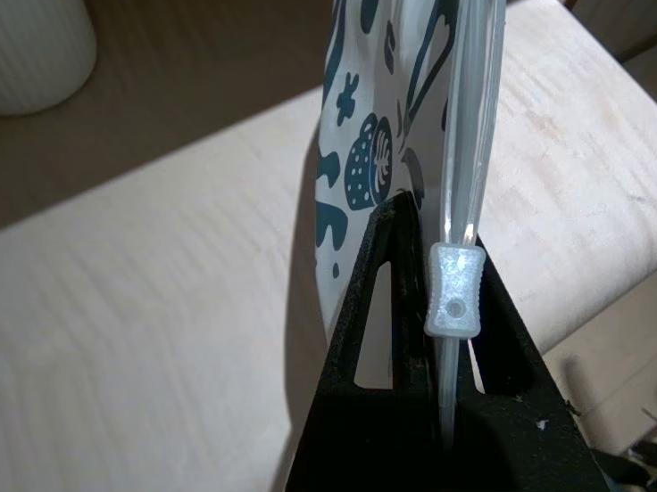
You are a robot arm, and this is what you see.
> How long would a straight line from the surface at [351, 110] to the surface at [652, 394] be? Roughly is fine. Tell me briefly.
Just about 1.12 meters.
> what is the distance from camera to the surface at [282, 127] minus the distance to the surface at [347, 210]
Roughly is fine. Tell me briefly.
0.15 meters.
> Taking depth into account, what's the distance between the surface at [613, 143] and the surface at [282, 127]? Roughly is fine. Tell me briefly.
Roughly 0.21 meters.
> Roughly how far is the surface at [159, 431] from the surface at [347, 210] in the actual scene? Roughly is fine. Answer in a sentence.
That's roughly 0.16 meters.
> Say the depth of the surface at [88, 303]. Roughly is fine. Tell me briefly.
Roughly 0.30 meters from the viewpoint.
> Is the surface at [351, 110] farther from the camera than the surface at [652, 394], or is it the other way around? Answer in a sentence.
It's the surface at [652, 394].
